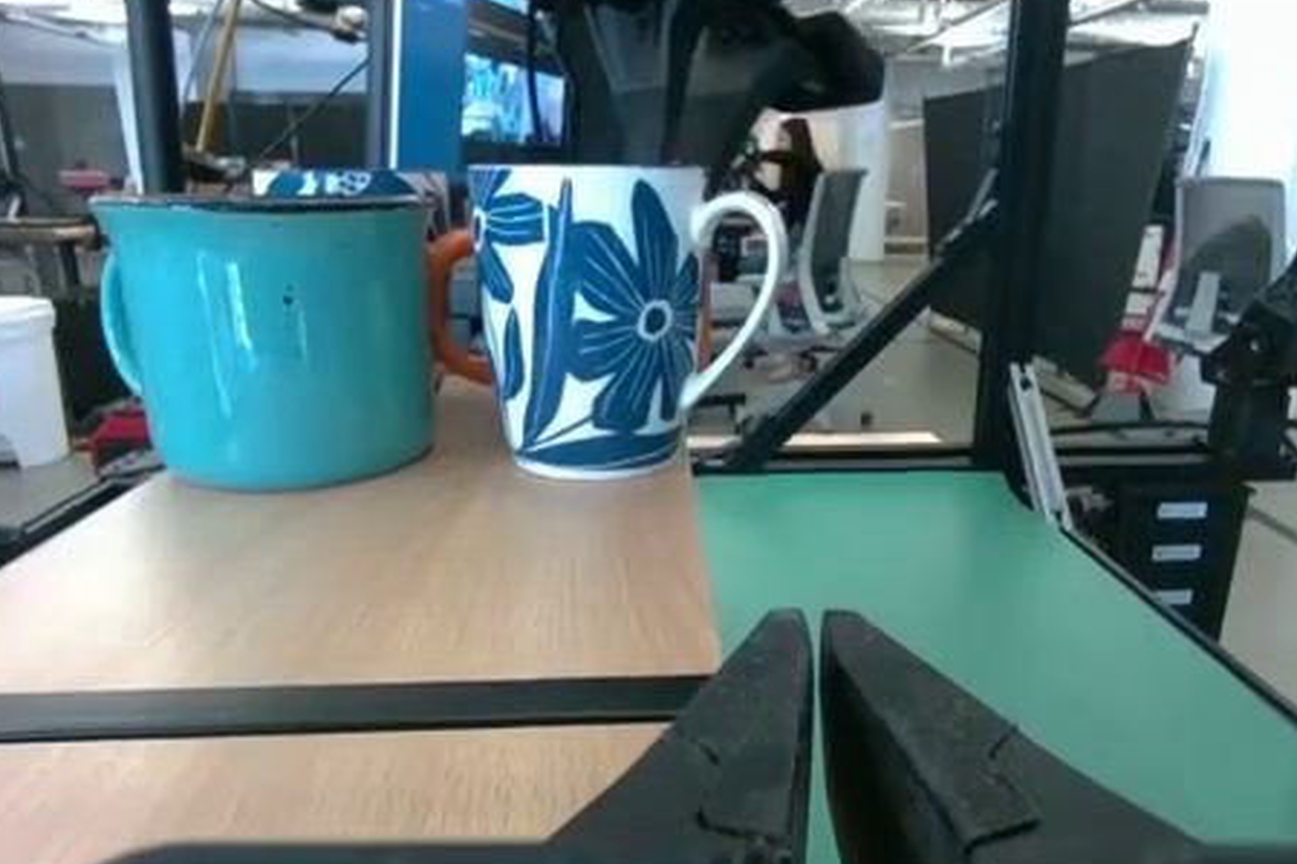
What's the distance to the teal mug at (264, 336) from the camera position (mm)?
I'd say 302 mm.

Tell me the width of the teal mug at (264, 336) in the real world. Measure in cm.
My estimate is 10.8 cm.

